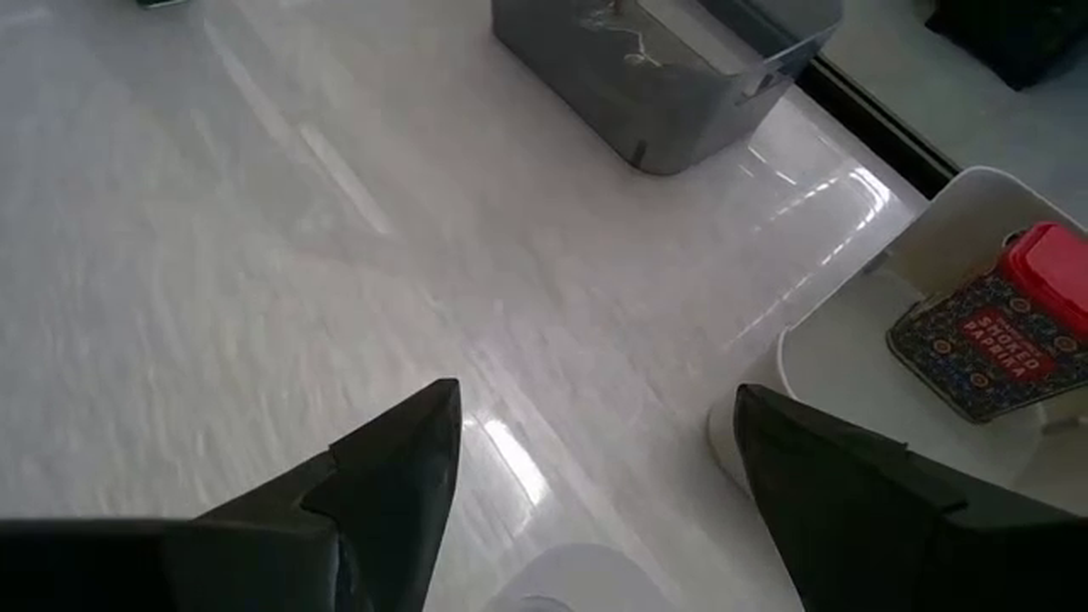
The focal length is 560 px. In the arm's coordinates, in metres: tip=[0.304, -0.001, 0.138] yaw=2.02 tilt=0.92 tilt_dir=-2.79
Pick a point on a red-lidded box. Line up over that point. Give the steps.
Red-lidded box: pixel (991, 339)
Spot straight below the gripper: (525, 531)
Gap right in the picture ≈ 0.213 m
Gap up in the picture ≈ 0.084 m
Picture right, in the arm's axes = (cos(yaw), sin(yaw)) = (cos(2.02), sin(2.02)) = (-0.434, 0.901)
Picture up, in the arm's axes = (-sin(yaw), cos(yaw)) = (-0.901, -0.434)
Move = gap right × picture right + gap up × picture up = 0.213 × (-0.434, 0.901) + 0.084 × (-0.901, -0.434) = (-0.168, 0.155) m
New position = tip + move = (0.304, -0.001) + (-0.168, 0.155) = (0.136, 0.154) m
Length of the move = √((-0.168)² + 0.155²) = 0.229 m
Lined up before the move (within 0.02 m)? 0.229 ≥ 0.02, so no
